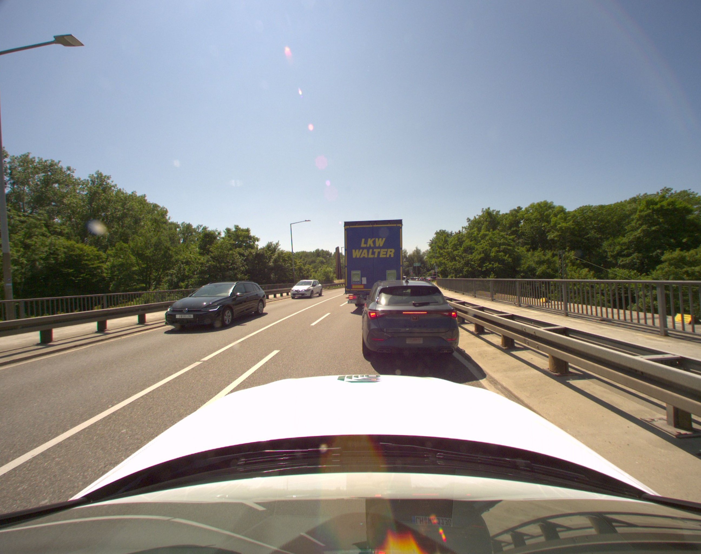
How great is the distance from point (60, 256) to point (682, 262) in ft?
248

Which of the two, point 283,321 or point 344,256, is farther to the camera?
point 344,256

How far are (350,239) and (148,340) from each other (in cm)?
788

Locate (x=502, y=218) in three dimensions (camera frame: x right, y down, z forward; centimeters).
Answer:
(3323, -1266, 5937)

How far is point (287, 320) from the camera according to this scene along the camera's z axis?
963cm

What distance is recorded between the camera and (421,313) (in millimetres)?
4267

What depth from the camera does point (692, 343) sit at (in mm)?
4134

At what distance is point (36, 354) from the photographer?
5.47 metres

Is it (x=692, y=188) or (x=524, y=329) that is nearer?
(x=524, y=329)

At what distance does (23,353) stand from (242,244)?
2833 centimetres

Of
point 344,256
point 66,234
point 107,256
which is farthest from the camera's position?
point 107,256

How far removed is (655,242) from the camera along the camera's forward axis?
45101 mm

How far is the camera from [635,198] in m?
55.0

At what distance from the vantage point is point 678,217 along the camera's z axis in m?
44.5

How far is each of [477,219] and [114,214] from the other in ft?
261

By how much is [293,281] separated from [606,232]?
216 ft

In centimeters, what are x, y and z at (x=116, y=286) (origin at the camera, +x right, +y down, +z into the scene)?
(-3052, 139, 3356)

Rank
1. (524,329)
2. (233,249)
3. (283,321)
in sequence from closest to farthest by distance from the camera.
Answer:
(524,329) → (283,321) → (233,249)

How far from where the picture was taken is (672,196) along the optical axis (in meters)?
52.9

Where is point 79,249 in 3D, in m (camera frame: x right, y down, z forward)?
(-35.98, -3.37, 34.26)

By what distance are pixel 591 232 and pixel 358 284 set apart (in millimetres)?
72319

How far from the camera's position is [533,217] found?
5699 centimetres

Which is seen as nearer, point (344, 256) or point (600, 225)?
point (344, 256)
